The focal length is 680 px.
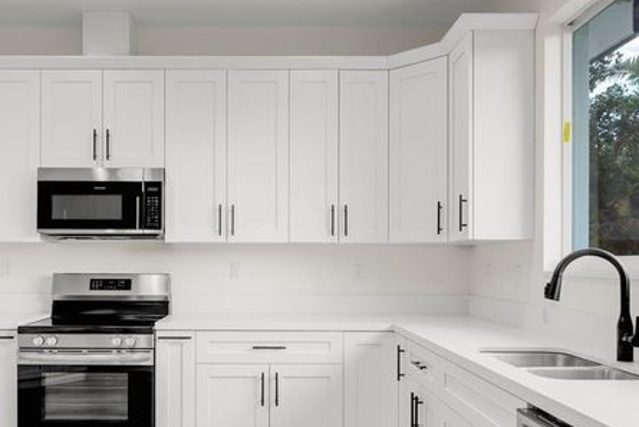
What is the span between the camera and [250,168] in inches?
161

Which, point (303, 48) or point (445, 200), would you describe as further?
point (303, 48)

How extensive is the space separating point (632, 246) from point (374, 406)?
160 cm

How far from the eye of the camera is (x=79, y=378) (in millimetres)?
3565

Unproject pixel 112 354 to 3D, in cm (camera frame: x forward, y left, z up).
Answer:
(359, 114, -78)

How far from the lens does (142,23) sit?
4.37 m

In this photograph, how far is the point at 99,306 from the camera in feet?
13.6

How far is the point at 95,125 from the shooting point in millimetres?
4017

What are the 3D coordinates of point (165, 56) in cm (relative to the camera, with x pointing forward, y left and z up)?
(417, 95, 95)

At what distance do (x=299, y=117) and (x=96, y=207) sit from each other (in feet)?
4.33

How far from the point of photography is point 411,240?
4012 mm

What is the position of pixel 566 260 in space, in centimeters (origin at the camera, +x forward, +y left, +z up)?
(231, -80, -16)

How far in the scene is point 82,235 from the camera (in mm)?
3923

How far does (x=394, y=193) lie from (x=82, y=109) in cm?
193

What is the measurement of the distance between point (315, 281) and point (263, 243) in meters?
0.45

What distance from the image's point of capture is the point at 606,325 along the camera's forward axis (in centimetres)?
268

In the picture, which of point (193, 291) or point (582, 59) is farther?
point (193, 291)

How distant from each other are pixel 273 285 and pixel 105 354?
3.98ft

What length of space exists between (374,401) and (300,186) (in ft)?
4.37

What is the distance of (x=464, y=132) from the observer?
3.64 meters
